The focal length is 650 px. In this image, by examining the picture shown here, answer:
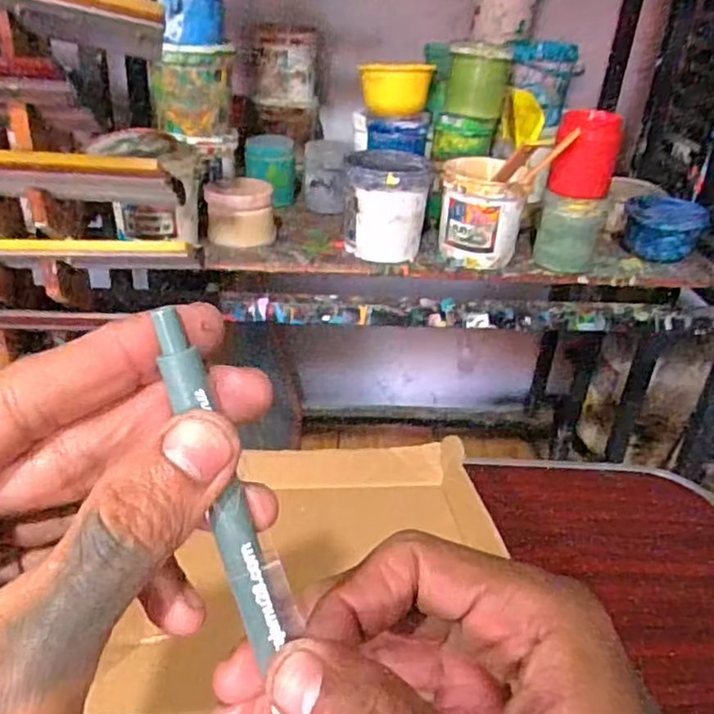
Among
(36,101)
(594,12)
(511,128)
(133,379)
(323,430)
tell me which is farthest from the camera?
(323,430)

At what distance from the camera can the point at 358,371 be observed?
5.264 ft

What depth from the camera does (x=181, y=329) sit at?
155 millimetres

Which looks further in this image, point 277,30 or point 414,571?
point 277,30

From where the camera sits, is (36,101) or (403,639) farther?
(36,101)

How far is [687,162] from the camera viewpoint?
39.01 inches

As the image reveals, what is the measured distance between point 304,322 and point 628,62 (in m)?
0.857

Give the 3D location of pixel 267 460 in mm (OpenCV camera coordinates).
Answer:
(-88, 102, 643)

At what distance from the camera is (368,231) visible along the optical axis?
869 millimetres

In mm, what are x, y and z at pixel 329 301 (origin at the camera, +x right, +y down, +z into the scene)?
(-34, -68, 808)

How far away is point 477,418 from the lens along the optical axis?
1.662 meters

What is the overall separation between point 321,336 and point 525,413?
0.551 m

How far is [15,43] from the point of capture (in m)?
0.557

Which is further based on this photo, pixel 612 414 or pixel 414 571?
pixel 612 414

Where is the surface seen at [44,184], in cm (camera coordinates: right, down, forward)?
(-30.0, -16.6, 62.8)

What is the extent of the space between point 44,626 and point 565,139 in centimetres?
82.7

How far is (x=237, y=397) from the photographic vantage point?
0.166 meters

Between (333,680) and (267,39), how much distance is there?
45.01 inches

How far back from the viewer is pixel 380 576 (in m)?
0.180

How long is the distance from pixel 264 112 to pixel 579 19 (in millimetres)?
604

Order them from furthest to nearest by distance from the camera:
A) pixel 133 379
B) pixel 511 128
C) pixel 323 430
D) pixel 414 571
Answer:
1. pixel 323 430
2. pixel 511 128
3. pixel 414 571
4. pixel 133 379

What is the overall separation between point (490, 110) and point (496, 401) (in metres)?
0.859

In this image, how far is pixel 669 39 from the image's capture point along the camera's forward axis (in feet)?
3.327
